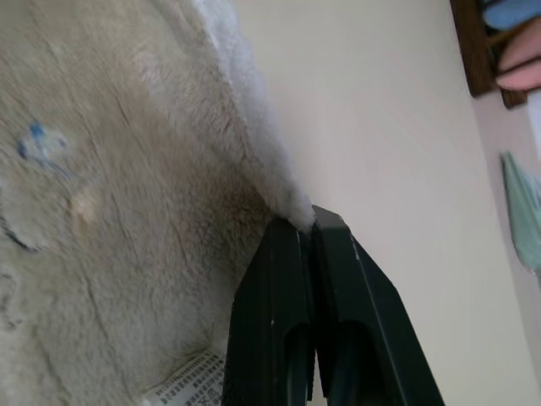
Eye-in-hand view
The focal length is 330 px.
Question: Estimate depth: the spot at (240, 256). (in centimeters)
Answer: 9.5 centimeters

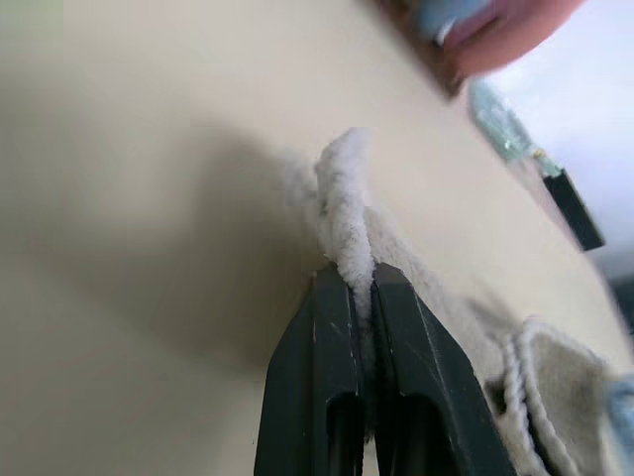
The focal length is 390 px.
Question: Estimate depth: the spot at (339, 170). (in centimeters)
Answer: 10.2 centimeters

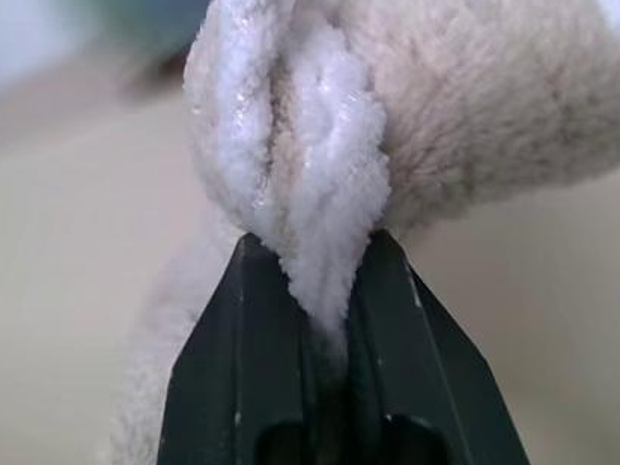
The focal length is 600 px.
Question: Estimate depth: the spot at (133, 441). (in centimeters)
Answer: 10.4 centimeters

